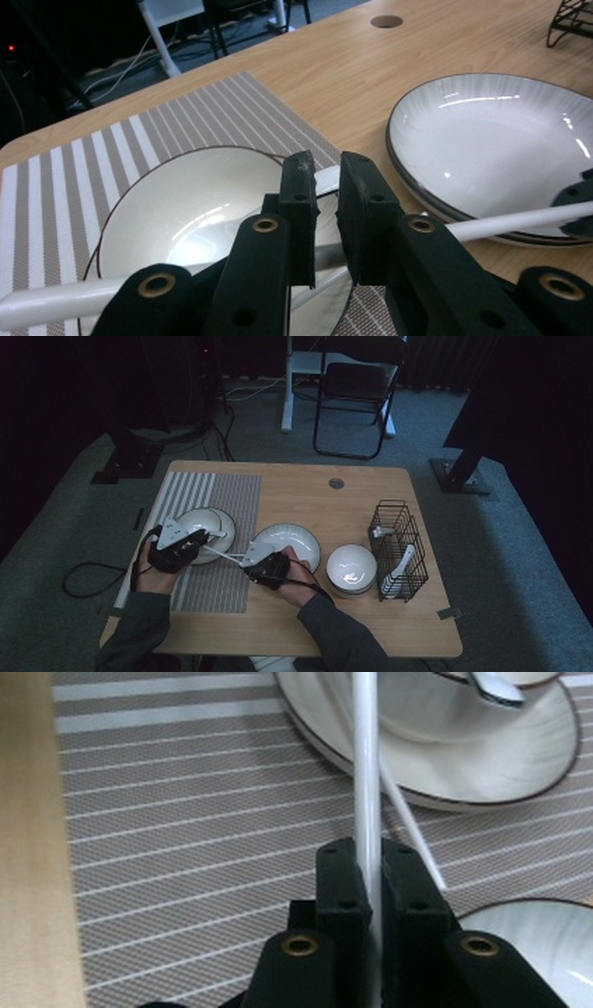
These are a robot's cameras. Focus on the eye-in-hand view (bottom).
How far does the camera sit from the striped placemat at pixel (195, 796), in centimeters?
21.4 cm.
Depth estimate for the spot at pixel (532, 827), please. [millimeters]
241 mm.
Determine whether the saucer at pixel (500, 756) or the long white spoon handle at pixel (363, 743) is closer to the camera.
The long white spoon handle.
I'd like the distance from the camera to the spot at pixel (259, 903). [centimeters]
19.1 cm.
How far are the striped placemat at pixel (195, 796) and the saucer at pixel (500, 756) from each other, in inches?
6.9 in.
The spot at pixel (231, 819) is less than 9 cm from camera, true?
Nope.
